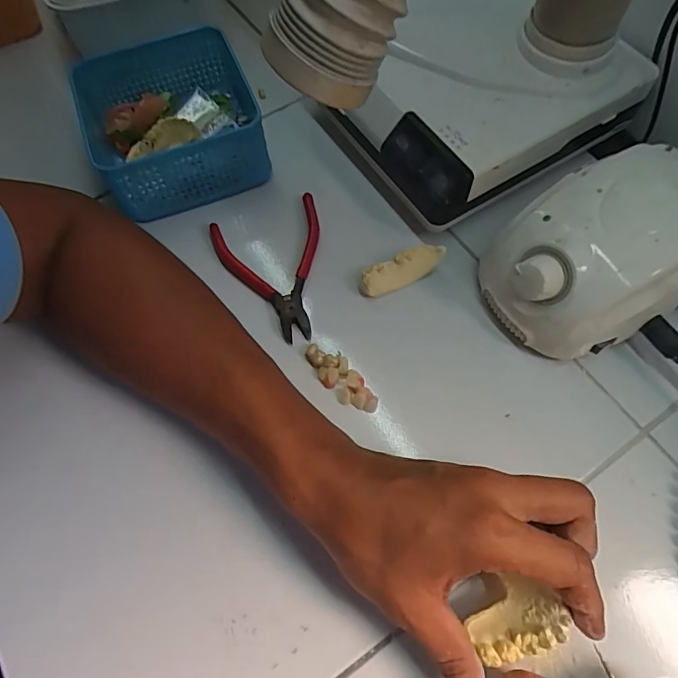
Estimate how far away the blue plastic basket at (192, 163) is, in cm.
39.0
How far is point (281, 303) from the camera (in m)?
0.354
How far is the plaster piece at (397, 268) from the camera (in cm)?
35.4
